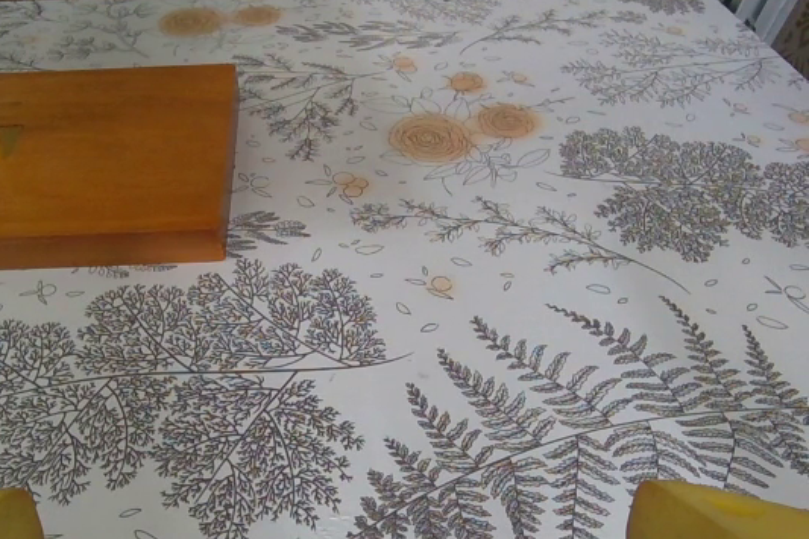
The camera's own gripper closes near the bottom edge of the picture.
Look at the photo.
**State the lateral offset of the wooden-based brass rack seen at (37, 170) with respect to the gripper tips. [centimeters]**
12.0 centimeters left

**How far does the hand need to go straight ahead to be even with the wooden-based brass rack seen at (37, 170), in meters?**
0.172 meters

